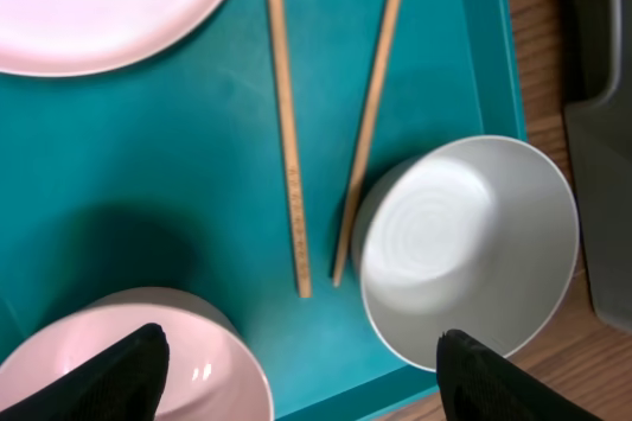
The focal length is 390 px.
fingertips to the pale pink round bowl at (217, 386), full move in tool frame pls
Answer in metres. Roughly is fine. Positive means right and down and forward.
(-0.05, 0.11, 0.07)
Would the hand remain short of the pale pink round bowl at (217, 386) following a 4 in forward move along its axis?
No
